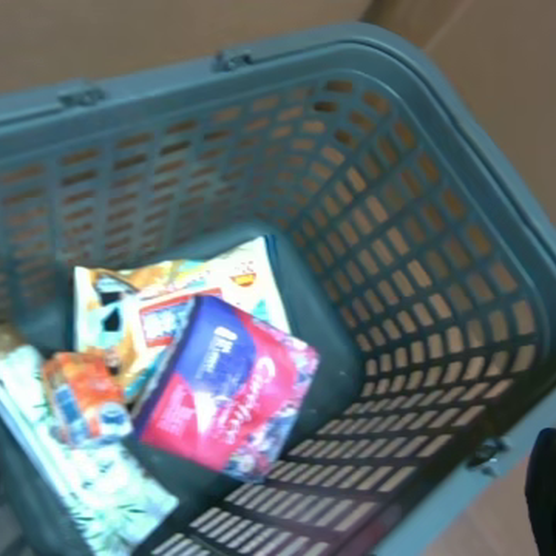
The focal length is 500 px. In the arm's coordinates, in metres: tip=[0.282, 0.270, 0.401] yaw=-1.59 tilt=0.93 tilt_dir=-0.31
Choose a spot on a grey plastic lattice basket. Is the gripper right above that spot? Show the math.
Grey plastic lattice basket: pixel (303, 138)
Spot straight below the gripper: (92, 489)
Error right in the image ~ 0.133 m
Error up in the image ~ 0.291 m
Image right, in the arm's axes = (cos(yaw), sin(yaw)) = (cos(-1.59), sin(-1.59)) = (-0.019, -1.000)
Image up, in the arm's axes = (-sin(yaw), cos(yaw)) = (1.000, -0.019)
Move = error right * image right + error up * image up = 0.133 * (-0.019, -1.000) + 0.291 * (1.000, -0.019) = (0.288, -0.139) m
New position = tip + move = (0.282, 0.270) + (0.288, -0.139) = (0.570, 0.131) m
Length of the move = sqrt(0.288**2 + (-0.139)**2) = 0.320 m
Lined up (within 0.02 m)? 0.320 >= 0.02, so no
